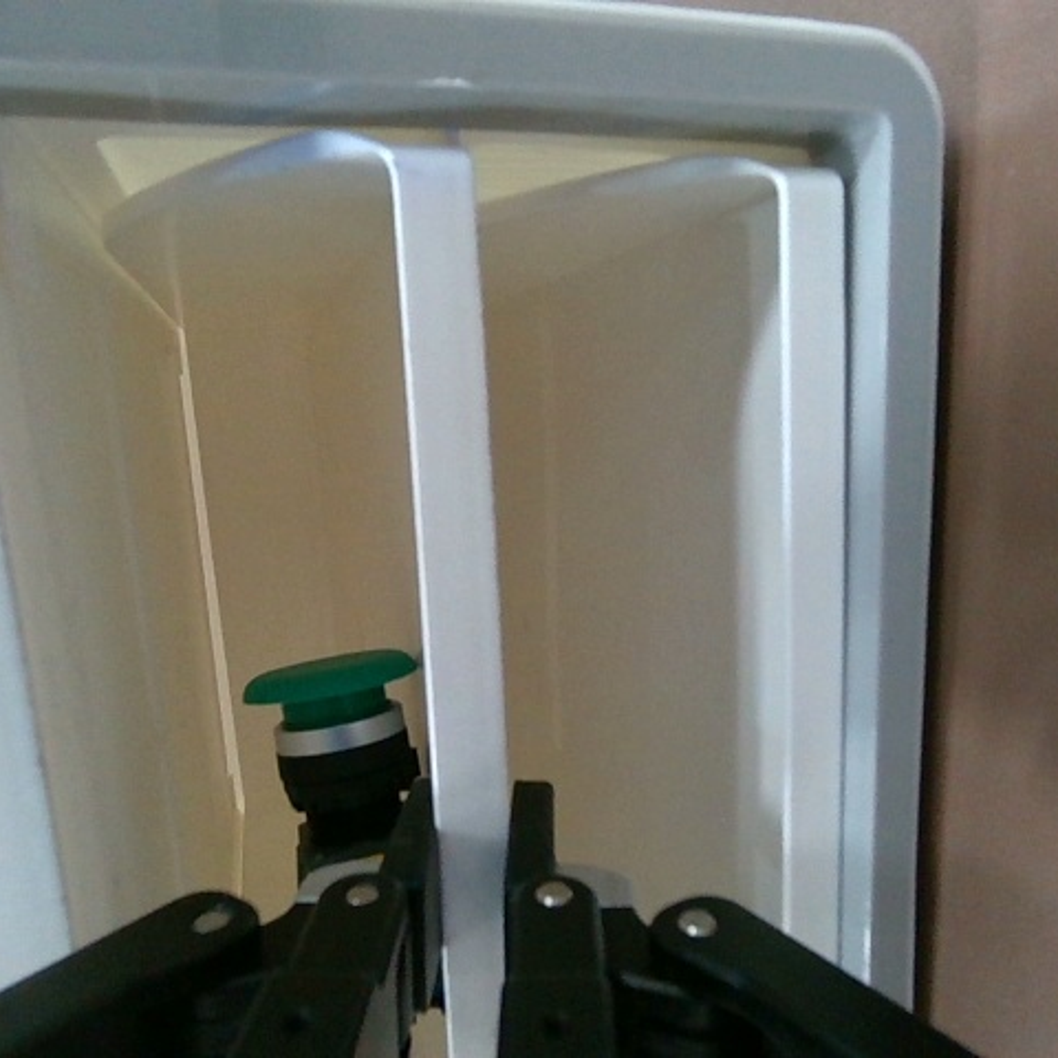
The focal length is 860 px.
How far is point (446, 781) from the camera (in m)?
0.136
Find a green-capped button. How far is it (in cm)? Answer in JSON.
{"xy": [322, 693], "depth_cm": 18.0}
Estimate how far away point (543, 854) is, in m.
0.133
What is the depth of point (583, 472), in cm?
23.1
